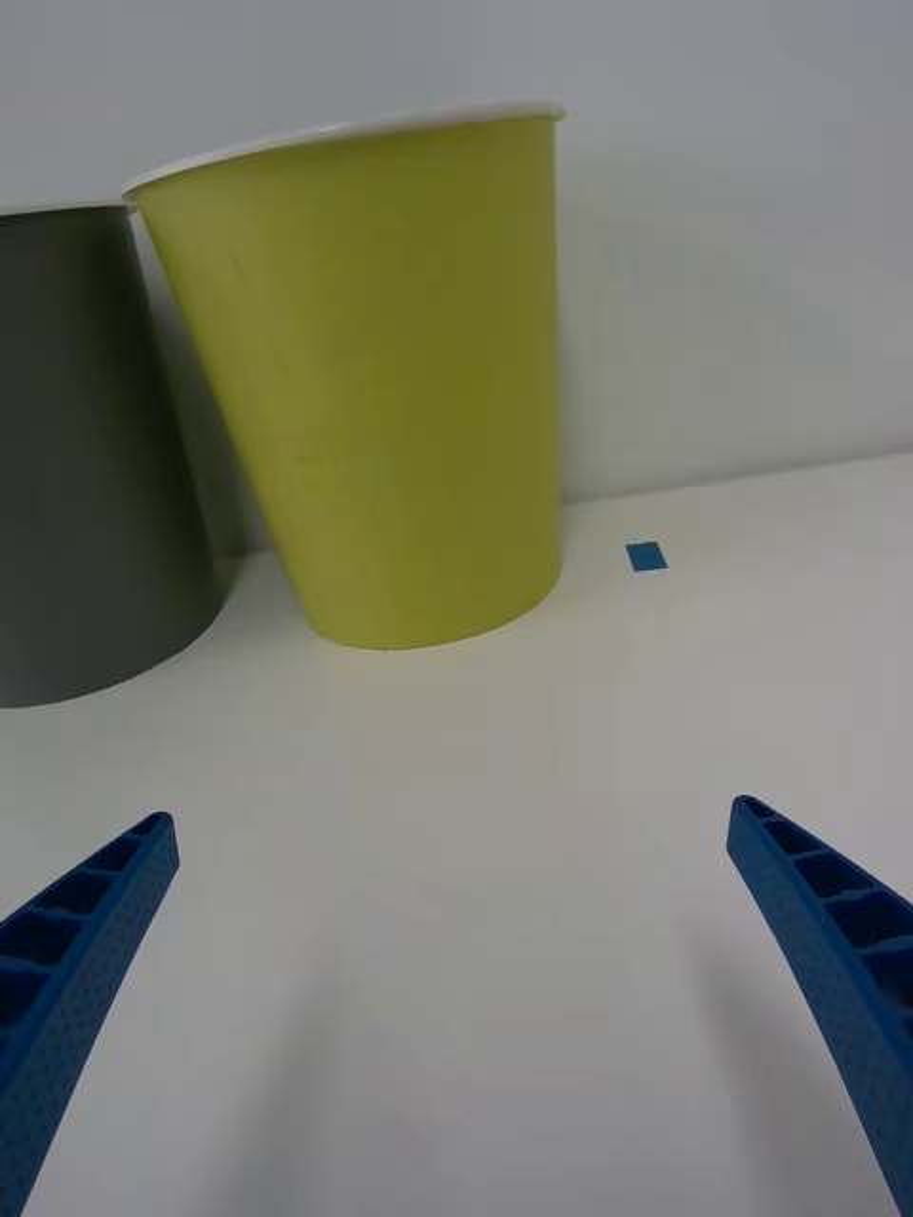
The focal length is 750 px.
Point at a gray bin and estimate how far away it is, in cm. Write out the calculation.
Pixel: (84, 455)
Endpoints: (110, 206), (110, 683)
Size in the image = 683 - 206 = 477 px
Actual size ≈ 24.3 cm
Depth = focal length × actual size / size in the image = 750 × 24.3 / 477 = 38.2 cm
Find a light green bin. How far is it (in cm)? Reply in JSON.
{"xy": [388, 381], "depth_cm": 32.3}
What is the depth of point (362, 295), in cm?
30.2
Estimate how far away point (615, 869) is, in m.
0.25
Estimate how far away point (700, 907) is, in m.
0.23
